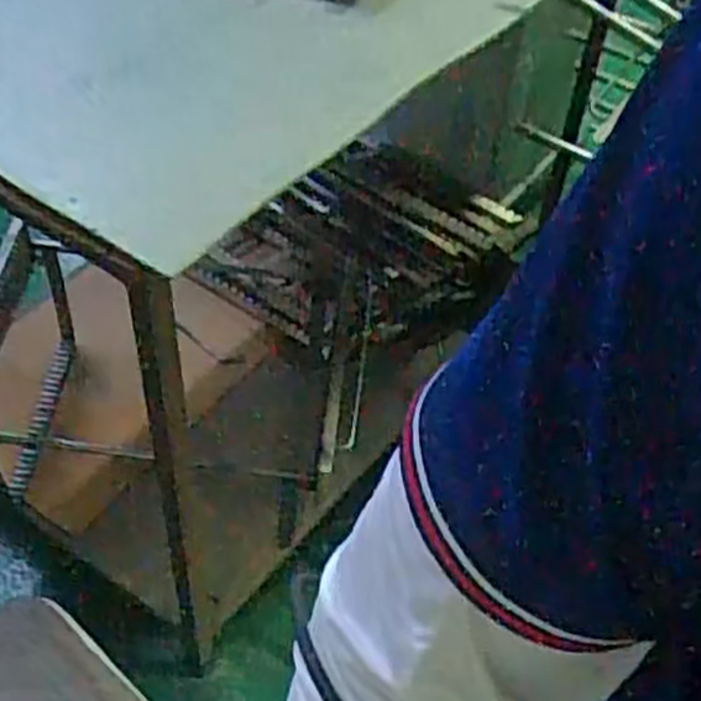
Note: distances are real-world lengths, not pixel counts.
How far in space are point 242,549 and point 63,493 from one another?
11.28 inches

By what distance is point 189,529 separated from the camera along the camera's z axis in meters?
1.372

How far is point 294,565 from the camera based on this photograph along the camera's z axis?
4.853 feet

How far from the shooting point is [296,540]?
1.478 m

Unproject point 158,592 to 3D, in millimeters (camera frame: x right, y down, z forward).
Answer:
(-300, 380, 1421)

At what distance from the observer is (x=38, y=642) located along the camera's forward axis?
944 millimetres

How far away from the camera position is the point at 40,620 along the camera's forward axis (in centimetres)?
96.6

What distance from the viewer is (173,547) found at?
4.518ft

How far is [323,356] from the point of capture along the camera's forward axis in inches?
69.93

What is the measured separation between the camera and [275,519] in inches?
56.59

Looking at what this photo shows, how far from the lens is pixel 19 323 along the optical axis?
5.779 feet

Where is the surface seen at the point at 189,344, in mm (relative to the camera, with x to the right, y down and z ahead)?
(-300, -9, 1736)

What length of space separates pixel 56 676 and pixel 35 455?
488 millimetres

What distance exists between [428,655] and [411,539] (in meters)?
0.035

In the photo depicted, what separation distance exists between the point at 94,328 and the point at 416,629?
1548 millimetres

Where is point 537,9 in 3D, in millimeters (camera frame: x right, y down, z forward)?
(224, -410, 1202)
